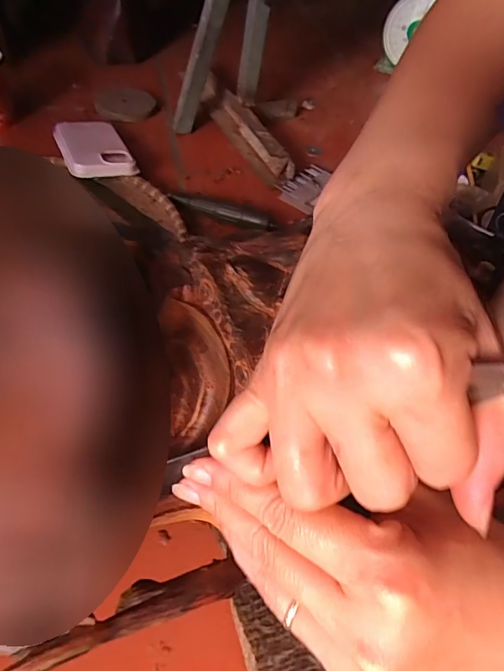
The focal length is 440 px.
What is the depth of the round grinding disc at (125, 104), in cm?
74.7
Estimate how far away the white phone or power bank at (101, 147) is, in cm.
64.0
